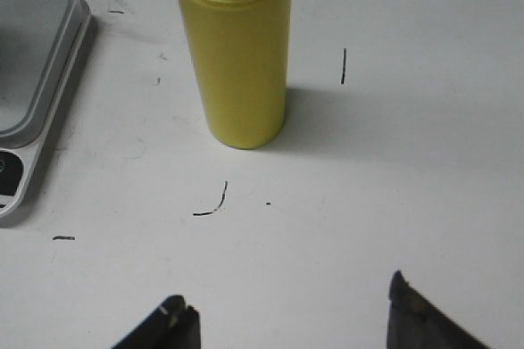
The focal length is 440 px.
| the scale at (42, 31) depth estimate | 340 mm |
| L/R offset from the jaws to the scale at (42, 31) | 189 mm to the left |
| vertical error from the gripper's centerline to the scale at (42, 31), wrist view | 75 mm up |
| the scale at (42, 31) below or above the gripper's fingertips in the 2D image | above |
